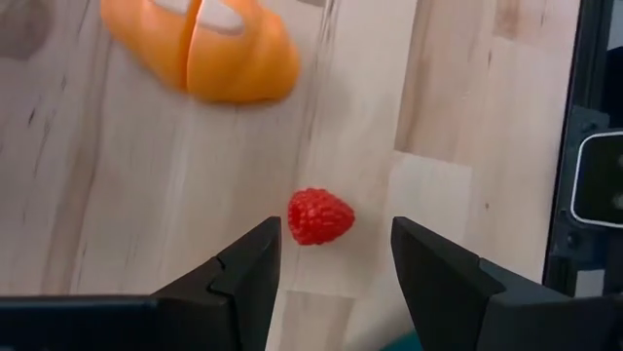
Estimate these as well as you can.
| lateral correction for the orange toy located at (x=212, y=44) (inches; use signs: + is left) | 1.7 |
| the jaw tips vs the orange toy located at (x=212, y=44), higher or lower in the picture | lower |
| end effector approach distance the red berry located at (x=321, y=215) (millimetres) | 12 |
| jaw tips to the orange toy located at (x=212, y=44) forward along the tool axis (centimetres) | 1.5 |
